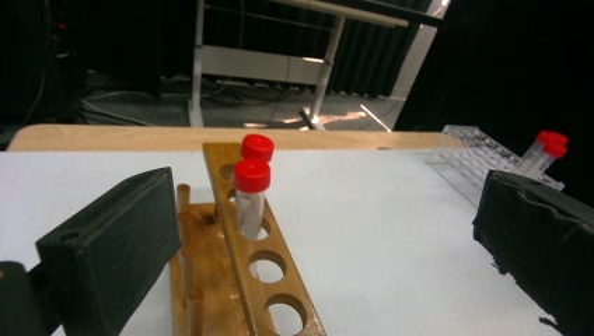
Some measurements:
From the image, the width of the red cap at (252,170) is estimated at two centimetres.
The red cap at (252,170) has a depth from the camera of seventeen centimetres.
